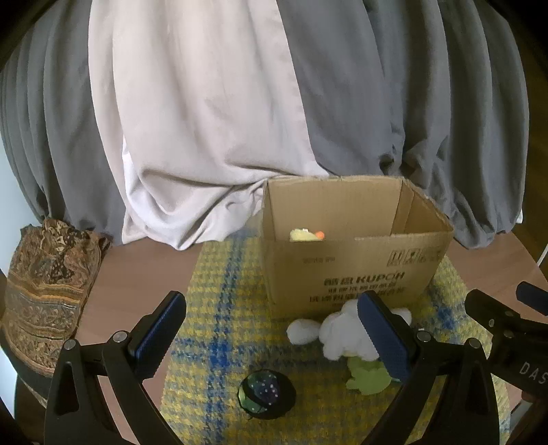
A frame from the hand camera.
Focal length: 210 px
<question>Estimate the camera's range to the point at (433, 239). Use centimeters. Leave out the unit.</question>
<answer>18.3</answer>
<question>Distance of the point at (232, 270) from the lens in centimeters? Leave out the unit.</question>
<answer>38.3</answer>
<question>If I'm looking through this camera, how far away is the point at (257, 139) in centimeters? Leave out the unit.</question>
<answer>38.7</answer>
<question>If you measured from the camera, would the point at (186, 232) or the point at (162, 98) be closer?</question>
<answer>point at (162, 98)</answer>
<question>Please report the distance between the lens and the point at (154, 342). Use centimeters. Leave out the unit.</question>
<answer>7.0</answer>
<question>Please verify whether the lens is less than 70cm from the point at (280, 159). Write 1 for yes and 0 for no.</question>
<answer>1</answer>
